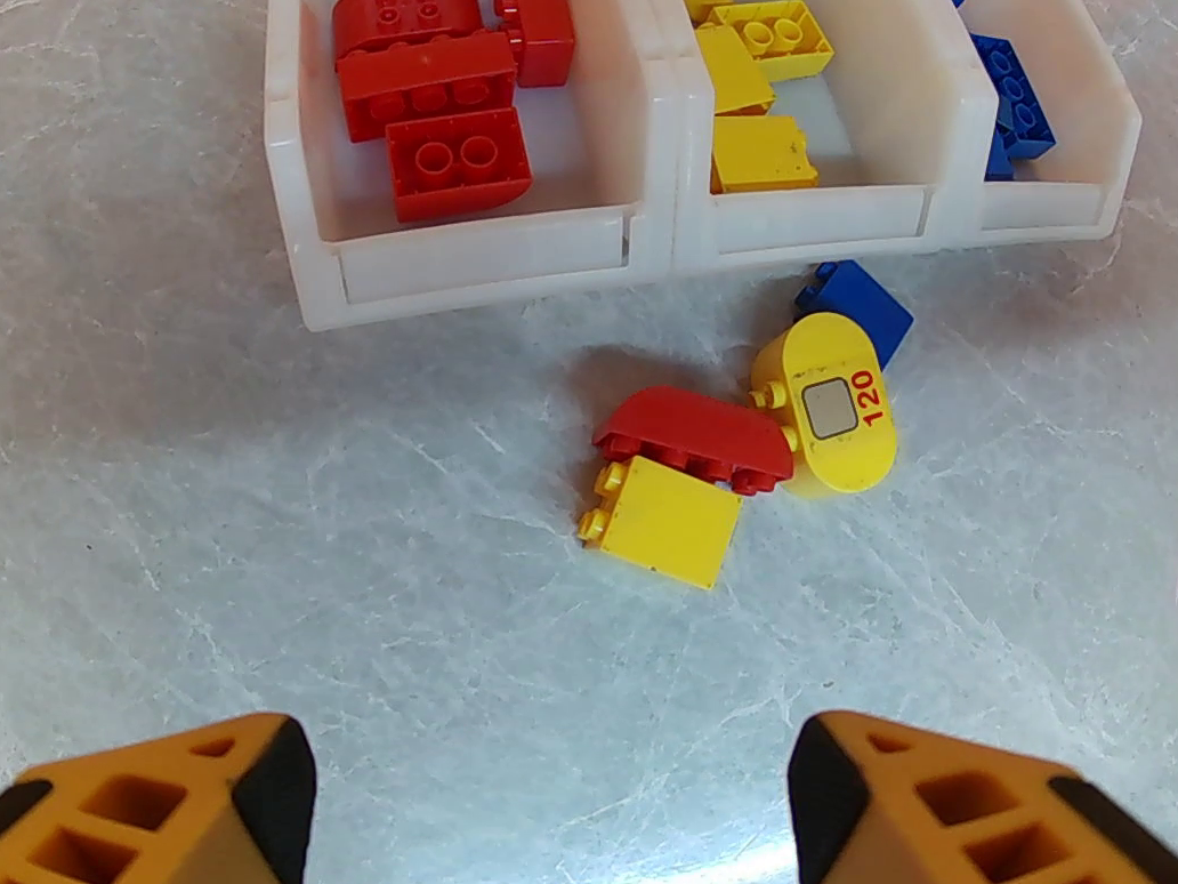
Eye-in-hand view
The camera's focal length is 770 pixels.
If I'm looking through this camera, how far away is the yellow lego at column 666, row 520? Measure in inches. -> About 9.1 inches.
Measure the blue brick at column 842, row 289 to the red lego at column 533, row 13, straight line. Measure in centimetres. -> Roughly 15.7 centimetres.
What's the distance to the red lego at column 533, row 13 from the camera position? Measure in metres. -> That's 0.269 metres.
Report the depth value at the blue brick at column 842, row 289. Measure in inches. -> It's roughly 10.8 inches from the lens.
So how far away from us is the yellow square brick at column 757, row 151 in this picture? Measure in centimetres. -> Around 26.3 centimetres.
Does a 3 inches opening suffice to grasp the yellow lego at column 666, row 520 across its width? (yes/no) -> yes
